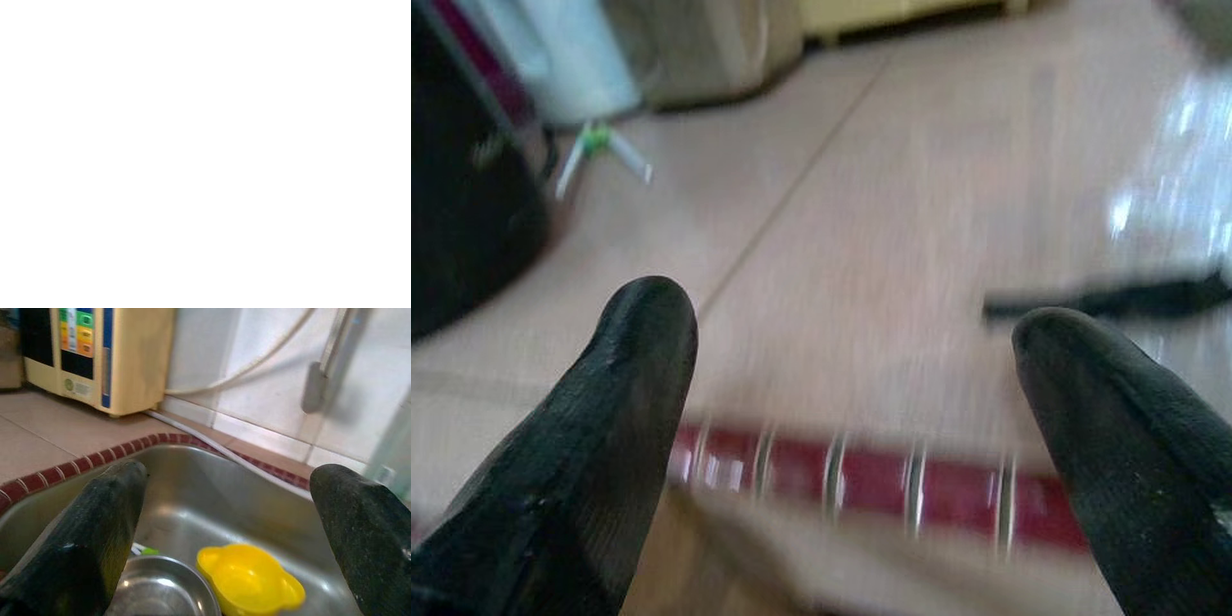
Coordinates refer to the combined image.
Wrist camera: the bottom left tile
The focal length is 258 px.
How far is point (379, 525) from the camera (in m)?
0.063
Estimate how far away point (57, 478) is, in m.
0.274
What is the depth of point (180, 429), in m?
0.463
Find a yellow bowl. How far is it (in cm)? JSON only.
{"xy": [248, 581], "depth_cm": 35.4}
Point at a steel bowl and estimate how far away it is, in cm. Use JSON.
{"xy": [160, 590], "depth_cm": 33.2}
